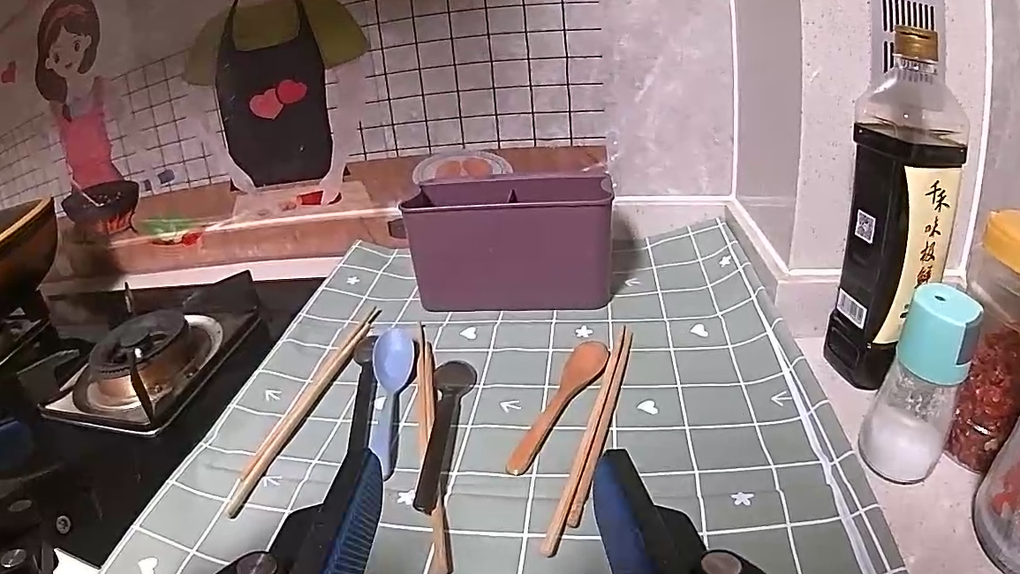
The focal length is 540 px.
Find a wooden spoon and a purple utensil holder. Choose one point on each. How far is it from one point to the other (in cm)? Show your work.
Wooden spoon: pixel (585, 364), depth ≈ 41.1 cm
Purple utensil holder: pixel (496, 241), depth ≈ 47.4 cm
Gap in the image plane ≈ 12.3 cm
Depth gap = 47.4 - 41.1 = 6.3 cm
Distance = sqrt(gap in the image plane^2 + depth gap^2) = sqrt(12.3^2 + 6.3^2) = 13.8 cm
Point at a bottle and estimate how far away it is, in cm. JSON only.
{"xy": [909, 133], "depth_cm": 25.1}
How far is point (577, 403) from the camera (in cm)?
38.3
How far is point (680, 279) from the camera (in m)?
0.515
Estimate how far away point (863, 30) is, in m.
0.293
